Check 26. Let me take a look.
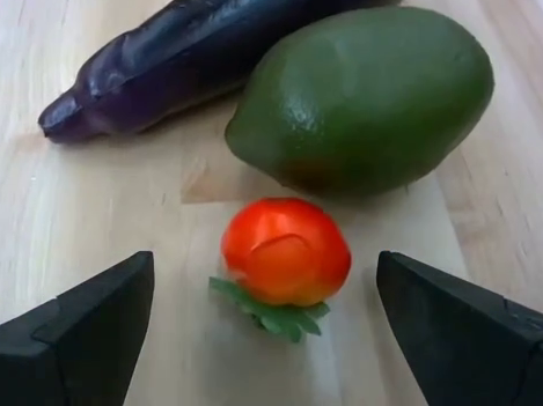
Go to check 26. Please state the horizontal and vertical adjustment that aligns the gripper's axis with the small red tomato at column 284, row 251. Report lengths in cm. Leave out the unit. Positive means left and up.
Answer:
[-0.2, 1.4]
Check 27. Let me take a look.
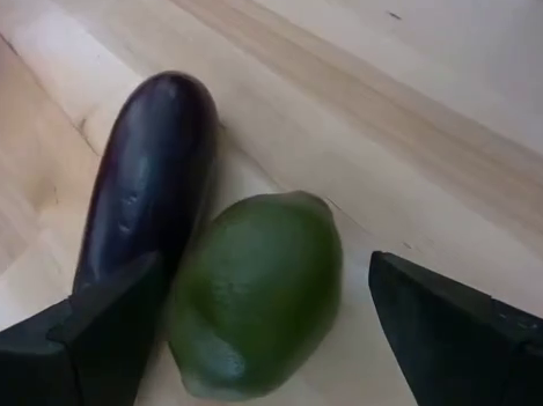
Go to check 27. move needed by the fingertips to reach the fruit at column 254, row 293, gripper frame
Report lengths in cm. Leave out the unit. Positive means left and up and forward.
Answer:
[0.4, -0.5, -0.7]
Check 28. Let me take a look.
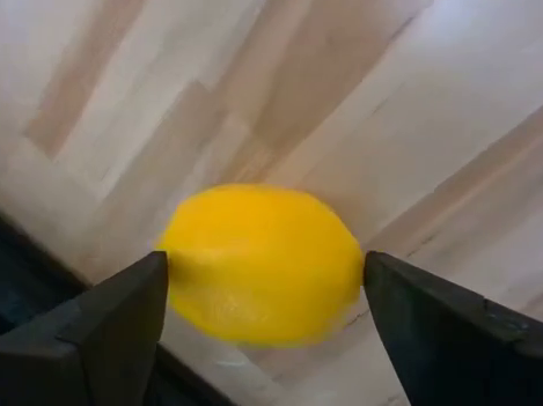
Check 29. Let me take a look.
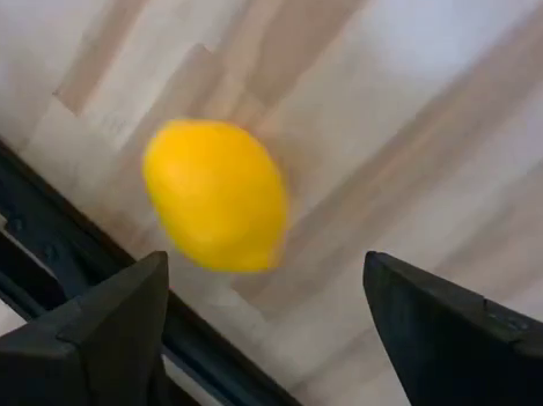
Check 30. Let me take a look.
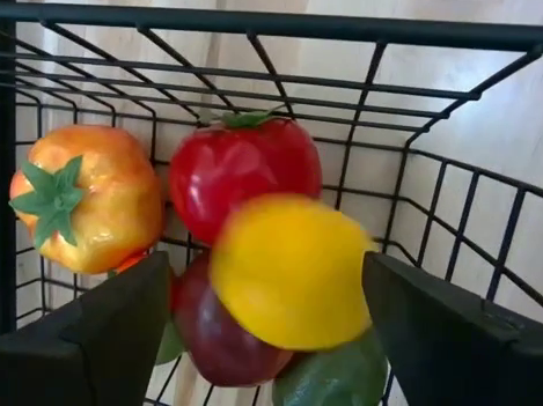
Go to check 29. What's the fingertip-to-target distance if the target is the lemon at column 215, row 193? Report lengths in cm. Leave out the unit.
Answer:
4.1
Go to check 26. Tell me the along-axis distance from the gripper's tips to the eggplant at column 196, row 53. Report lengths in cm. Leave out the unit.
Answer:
3.5
